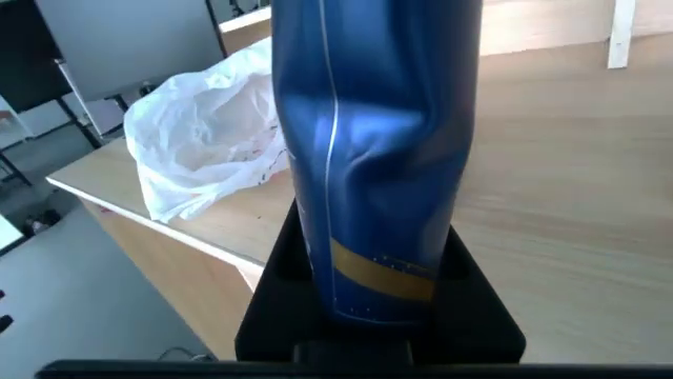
1. What's the straight distance from the spot at (158, 208) over to the spot at (167, 40) in centimetres? Tell me briefly.
Around 63.5 cm, point to point.
2. Which has the larger distance to the camera, the spot at (206, 145) or the spot at (487, 116)? Tell me briefly.
The spot at (206, 145), I'd say.
3. Between the spot at (487, 116) and the spot at (617, 105), what's the distance in centimetres? Tell me briefly.
About 12.5 cm apart.
4. the spot at (164, 214) or the spot at (167, 40) nearer to camera
Answer in a sentence.
The closer one is the spot at (164, 214).
5. Estimate the camera's range to the spot at (158, 208). Answer in centimetres. Answer in a sentence.
The camera is 39.6 cm from the spot at (158, 208).
6. What's the straight distance from the spot at (544, 331) over to the spot at (164, 214) in centimetres? Tell me briefly.
36.7 cm or so.
7. Judging by depth only, is the spot at (544, 331) nearer to the viewer than the spot at (617, 105)?
yes
